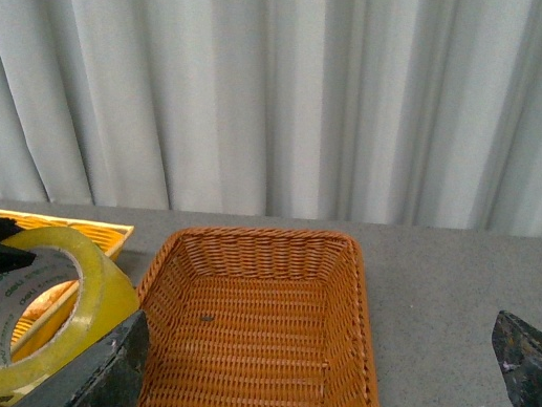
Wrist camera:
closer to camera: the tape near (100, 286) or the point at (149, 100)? tape near (100, 286)
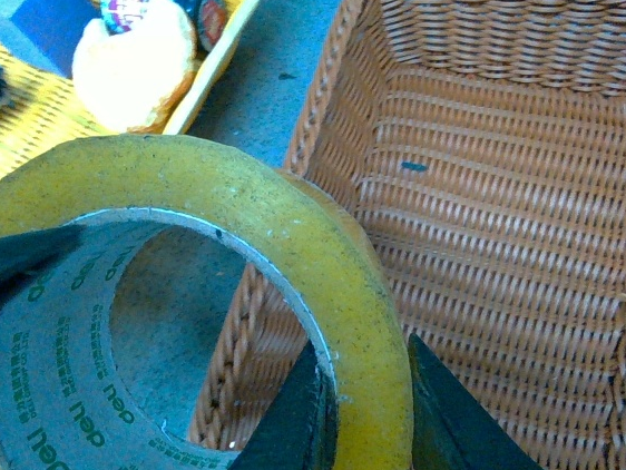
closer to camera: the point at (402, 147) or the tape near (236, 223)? tape near (236, 223)
